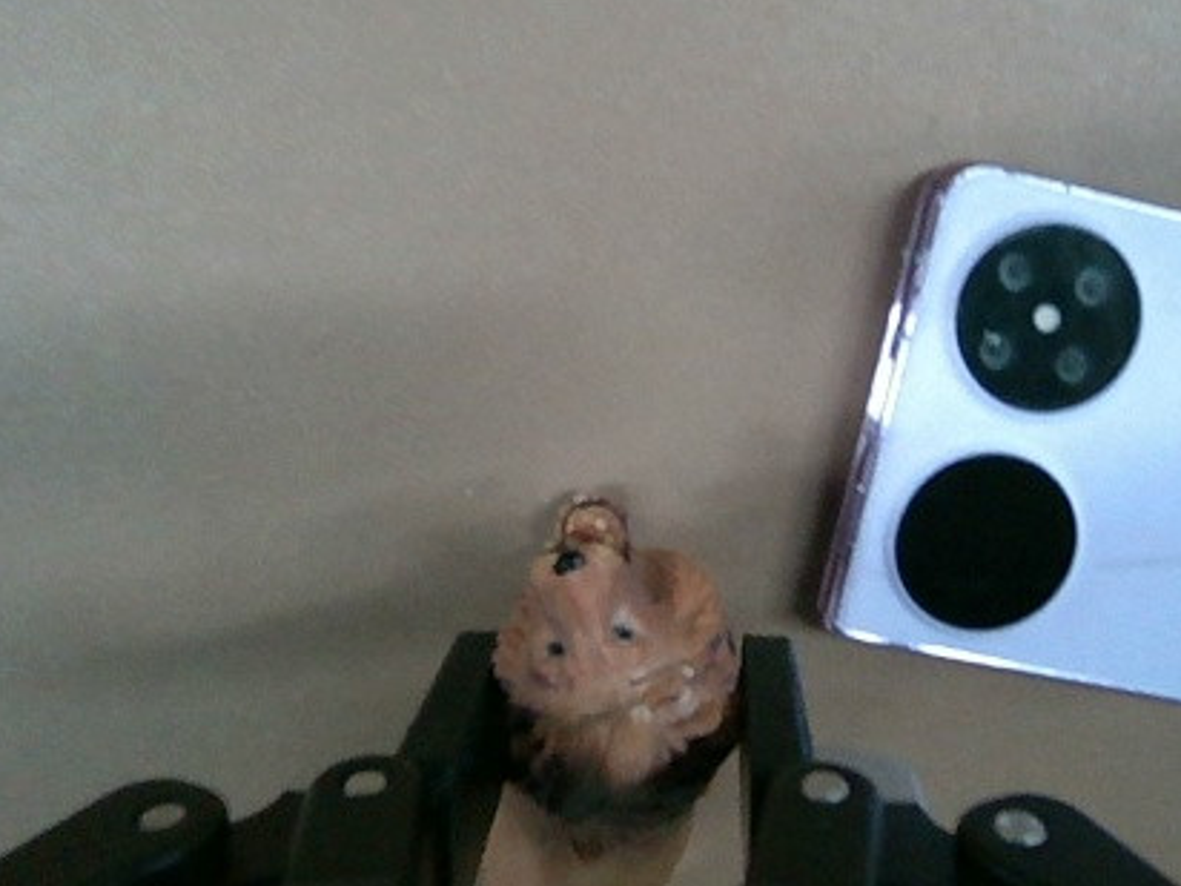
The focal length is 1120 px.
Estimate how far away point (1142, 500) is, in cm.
18.8
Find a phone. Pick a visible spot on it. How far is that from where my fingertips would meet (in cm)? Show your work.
Where the fingertips would meet: pixel (621, 745), depth ≈ 16.4 cm
Phone: pixel (1099, 368), depth ≈ 18.4 cm
Ahead = object depth - fingertip depth = 18.4 - 16.4 = 2.0 cm
Right of the fingertips ≈ 7.8 cm
Down from the fingertips ≈ -5.5 cm
Total distance = √(ahead² + right² + down²) = √(2.0² + 7.8² + (-5.5)²) = 9.8 cm
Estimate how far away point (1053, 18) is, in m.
0.19
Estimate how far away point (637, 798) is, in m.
0.13
